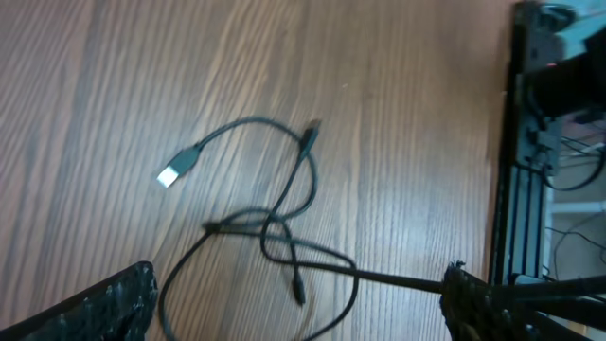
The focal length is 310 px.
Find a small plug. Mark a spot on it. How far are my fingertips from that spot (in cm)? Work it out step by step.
Where the fingertips would meet: at (300, 280), depth ≈ 9.5 cm
Small plug: at (182, 164), depth ≈ 28.2 cm
Ahead = object depth − fingertip depth = 28.2 − 9.5 = 18.7 cm
Right of the fingertips ≈ -11.0 cm
Down from the fingertips ≈ -4.0 cm
Distance = √(ahead² + right² + down²) = √(18.7² + (-11.0)² + (-4.0)²) = 22.1 cm
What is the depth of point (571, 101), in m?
0.337
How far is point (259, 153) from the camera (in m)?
0.309
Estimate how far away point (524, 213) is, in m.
0.371
